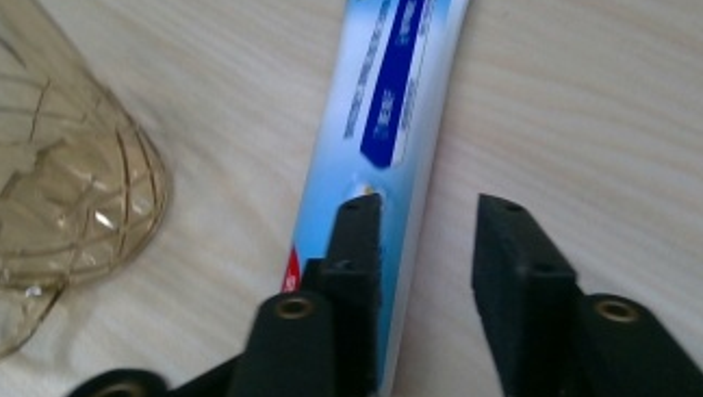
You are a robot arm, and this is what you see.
Prompt: Which of these is closer to the viewer: the tube @ (389, 133) or the spot at pixel (491, 33)? Answer in JSON.
Response: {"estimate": "tube @ (389, 133)"}

Prompt: Quick one: the spot at pixel (198, 70) or the spot at pixel (638, 283), which is farther out from the camera? Answer in JSON.
Response: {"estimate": "spot at pixel (198, 70)"}

Prompt: How far back from the lens is the spot at pixel (578, 241) (cm)? Answer in JSON.
Response: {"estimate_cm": 16.4}

Prompt: Give me the range from the camera to the spot at pixel (387, 231). I need it in cm. Answer in JSON.
Response: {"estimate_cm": 16.2}

Prompt: Please identify which of the spot at pixel (237, 14) and the spot at pixel (289, 215) is nearest the camera. Answer in JSON.
Response: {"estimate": "spot at pixel (289, 215)"}

